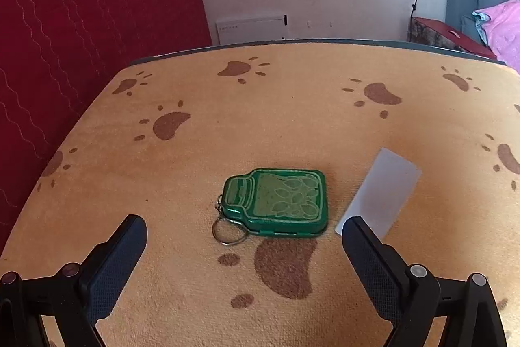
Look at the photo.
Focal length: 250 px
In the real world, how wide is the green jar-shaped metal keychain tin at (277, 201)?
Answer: about 4.3 centimetres
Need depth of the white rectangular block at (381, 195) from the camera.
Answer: about 12.7 centimetres
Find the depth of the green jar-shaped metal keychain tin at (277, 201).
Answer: about 14.2 centimetres
